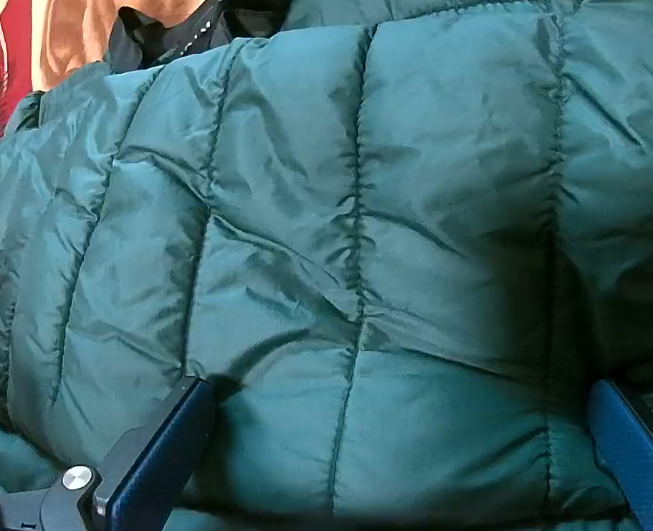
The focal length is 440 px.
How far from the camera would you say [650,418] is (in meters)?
0.068

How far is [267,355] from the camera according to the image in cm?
11.1

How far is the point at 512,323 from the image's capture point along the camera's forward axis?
3.64 inches

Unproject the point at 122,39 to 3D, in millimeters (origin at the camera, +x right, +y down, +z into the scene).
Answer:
(-133, -137, 229)

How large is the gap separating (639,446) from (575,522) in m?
0.031

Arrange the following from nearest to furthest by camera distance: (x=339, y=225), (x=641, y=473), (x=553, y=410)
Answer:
(x=641, y=473)
(x=553, y=410)
(x=339, y=225)

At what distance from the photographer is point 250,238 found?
0.394ft

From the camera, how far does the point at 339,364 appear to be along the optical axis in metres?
0.104

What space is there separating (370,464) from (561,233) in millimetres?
68

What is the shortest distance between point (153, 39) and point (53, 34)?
177 millimetres

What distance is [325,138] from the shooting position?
0.112 m

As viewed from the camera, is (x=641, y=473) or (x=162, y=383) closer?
(x=641, y=473)

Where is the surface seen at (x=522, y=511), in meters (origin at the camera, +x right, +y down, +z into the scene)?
(0.044, 0.059, 0.085)

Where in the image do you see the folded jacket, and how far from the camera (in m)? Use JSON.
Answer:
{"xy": [391, 214], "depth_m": 0.104}

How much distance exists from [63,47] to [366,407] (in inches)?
15.20

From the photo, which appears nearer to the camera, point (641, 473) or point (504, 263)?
point (641, 473)

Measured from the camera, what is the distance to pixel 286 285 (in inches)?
4.45

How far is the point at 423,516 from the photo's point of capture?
8.9cm
